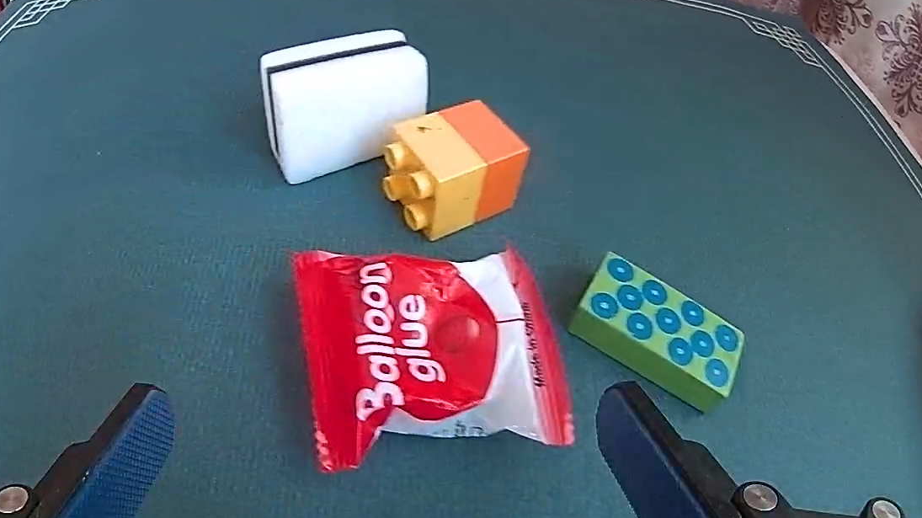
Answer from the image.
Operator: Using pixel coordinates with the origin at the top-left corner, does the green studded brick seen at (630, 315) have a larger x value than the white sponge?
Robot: yes
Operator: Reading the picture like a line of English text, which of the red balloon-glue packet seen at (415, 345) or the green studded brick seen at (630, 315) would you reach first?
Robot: the red balloon-glue packet
